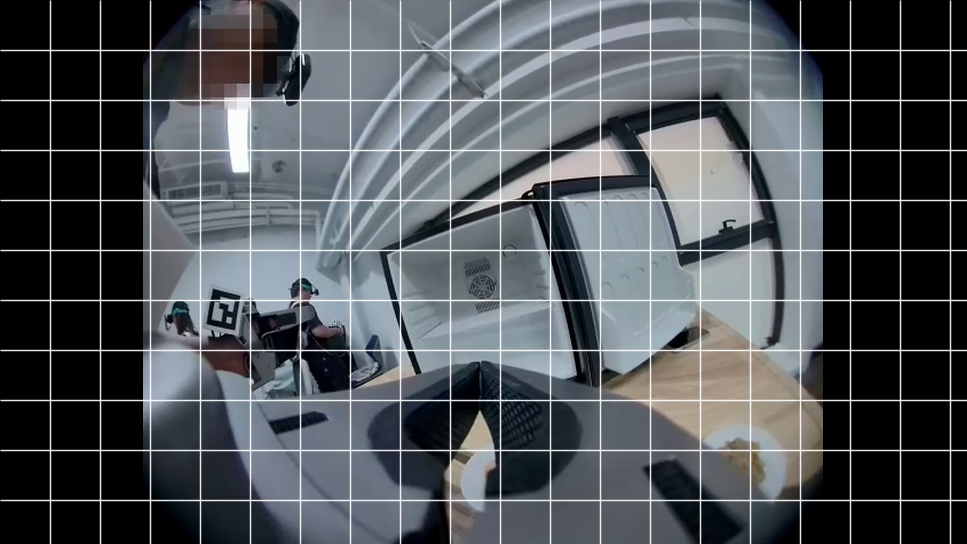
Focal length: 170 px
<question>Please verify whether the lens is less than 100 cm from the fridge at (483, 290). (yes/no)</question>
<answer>Yes.</answer>
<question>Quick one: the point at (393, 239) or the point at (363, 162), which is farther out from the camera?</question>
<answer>The point at (393, 239).</answer>
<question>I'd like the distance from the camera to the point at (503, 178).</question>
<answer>117.9 cm.</answer>
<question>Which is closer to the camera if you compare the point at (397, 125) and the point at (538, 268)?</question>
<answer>The point at (538, 268).</answer>
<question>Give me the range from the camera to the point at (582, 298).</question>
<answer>30.2 cm.</answer>
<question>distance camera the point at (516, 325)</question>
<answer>56.7 cm.</answer>
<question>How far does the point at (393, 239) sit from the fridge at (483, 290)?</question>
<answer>164.2 cm.</answer>
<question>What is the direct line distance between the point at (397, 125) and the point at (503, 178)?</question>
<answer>76.5 cm.</answer>
